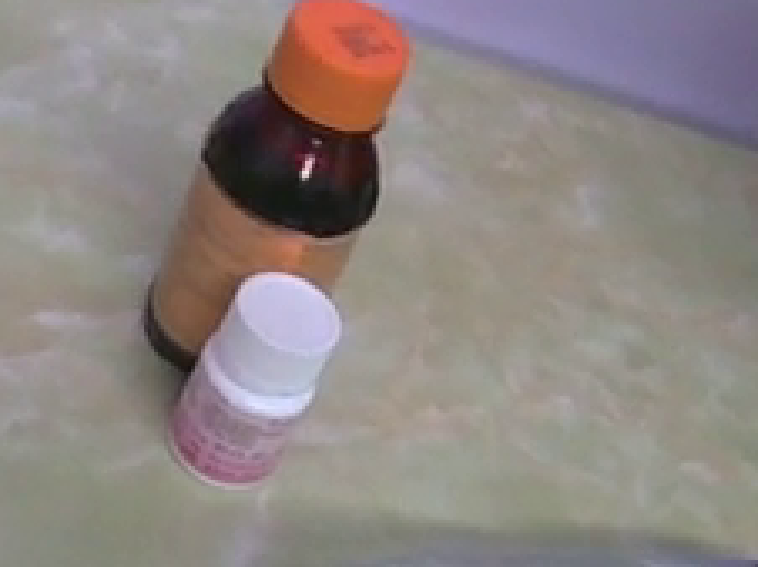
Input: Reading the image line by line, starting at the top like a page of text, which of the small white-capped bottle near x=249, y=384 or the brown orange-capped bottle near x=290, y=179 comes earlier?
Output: the brown orange-capped bottle
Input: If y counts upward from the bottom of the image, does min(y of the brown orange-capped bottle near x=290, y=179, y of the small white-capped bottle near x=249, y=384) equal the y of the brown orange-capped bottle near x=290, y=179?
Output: no
